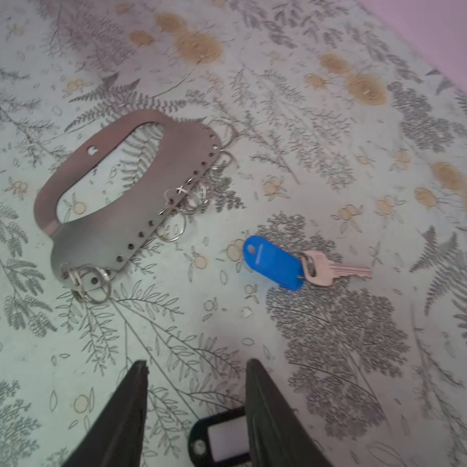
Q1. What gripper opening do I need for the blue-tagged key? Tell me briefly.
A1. Somewhere near 21 mm.

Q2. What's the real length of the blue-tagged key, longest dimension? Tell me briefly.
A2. Roughly 47 mm.

